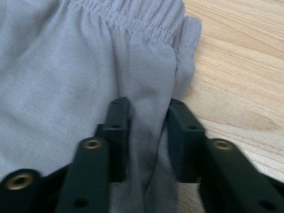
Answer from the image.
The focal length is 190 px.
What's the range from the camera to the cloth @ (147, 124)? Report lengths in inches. It's about 3.6 in away.
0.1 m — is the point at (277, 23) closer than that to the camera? no
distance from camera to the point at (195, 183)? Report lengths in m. Maybe 0.083 m.
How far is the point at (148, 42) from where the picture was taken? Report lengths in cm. Depth: 12.1 cm.
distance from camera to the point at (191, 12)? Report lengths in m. It's about 0.157 m away.
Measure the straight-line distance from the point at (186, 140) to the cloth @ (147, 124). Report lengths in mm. roughly 23 mm
